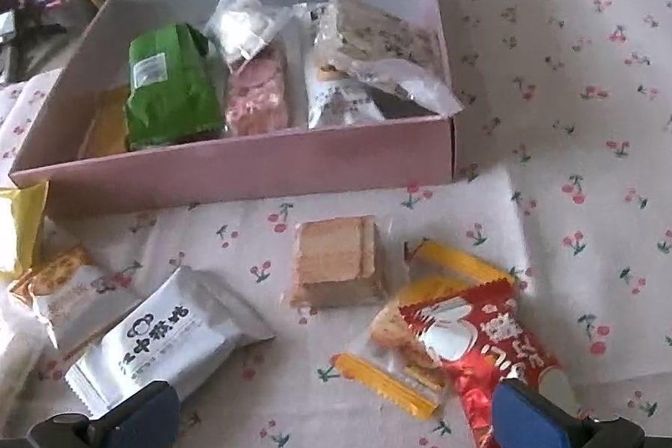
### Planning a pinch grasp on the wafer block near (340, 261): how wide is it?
0.039 m

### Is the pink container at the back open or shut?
It is open

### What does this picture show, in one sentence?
Several wrapped snacks lie on a cherry-patterned cloth in front of a pink box holding more packets, with dark gripper tips at the bottom edge.

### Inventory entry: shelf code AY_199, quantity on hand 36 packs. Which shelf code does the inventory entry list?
AY_199

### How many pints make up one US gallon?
One US gallon is made up of eight US pints.

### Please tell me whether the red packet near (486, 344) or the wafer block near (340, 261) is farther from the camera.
The wafer block

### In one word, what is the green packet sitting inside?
Box

